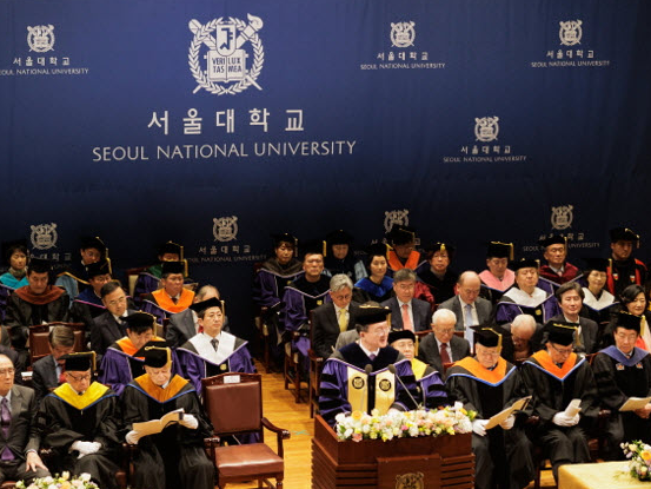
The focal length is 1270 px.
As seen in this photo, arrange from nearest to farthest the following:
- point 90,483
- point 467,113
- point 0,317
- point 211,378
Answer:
point 90,483
point 211,378
point 0,317
point 467,113

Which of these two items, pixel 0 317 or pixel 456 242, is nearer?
pixel 0 317

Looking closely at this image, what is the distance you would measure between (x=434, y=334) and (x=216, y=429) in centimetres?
191

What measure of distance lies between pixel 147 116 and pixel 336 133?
1898mm

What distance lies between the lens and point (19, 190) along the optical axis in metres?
12.2

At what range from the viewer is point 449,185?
1313cm

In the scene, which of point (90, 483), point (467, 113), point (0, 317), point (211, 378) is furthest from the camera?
point (467, 113)

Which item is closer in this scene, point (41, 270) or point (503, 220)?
point (41, 270)

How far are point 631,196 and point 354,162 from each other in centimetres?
302

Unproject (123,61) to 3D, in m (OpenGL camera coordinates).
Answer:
(-1.95, 1.76, -12.21)

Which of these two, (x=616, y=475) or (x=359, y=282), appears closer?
(x=616, y=475)

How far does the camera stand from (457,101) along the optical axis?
1299cm

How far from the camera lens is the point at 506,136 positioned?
13.1 m

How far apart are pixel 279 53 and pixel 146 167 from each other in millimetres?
1734

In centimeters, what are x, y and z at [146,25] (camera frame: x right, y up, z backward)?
(-173, 211, -1222)

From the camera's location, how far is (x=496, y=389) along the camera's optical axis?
9.14 m

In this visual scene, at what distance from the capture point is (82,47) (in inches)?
477

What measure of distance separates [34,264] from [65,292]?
15.8 inches

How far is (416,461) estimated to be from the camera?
23.2 feet

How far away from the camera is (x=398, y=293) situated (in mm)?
11170

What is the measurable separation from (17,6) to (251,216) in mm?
3041

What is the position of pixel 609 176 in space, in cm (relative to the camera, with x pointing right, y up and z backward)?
(298, 72, -1341)

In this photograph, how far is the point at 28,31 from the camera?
12.0 m
